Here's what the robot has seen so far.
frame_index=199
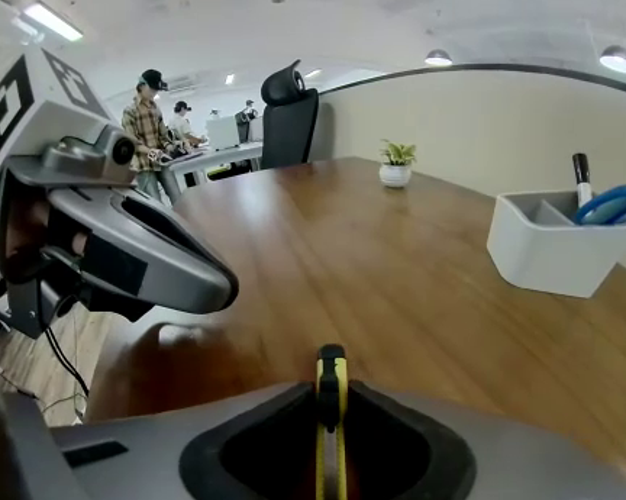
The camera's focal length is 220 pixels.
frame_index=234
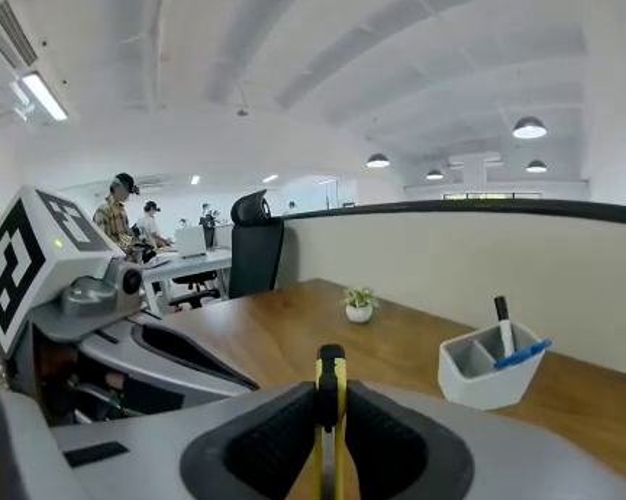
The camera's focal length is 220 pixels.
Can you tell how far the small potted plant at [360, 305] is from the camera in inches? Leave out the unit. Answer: 19.1
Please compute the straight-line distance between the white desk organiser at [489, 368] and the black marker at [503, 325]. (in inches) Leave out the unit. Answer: 3.1
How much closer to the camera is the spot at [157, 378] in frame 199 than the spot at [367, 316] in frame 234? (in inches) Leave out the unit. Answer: 14.7
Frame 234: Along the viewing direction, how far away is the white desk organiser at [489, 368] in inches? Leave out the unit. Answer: 8.2
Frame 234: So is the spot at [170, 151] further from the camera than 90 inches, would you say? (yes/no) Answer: Yes.
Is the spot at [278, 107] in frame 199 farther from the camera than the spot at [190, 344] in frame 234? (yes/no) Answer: Yes.
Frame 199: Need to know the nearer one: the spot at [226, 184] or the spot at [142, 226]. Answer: spot at [142, 226]
